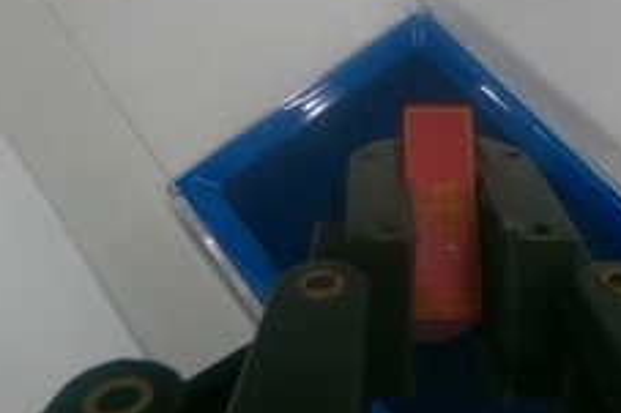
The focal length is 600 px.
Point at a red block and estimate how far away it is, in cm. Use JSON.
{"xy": [436, 124], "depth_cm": 9.9}
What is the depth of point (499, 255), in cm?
7.9
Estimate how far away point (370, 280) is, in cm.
7.8
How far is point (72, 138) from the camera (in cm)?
17.4
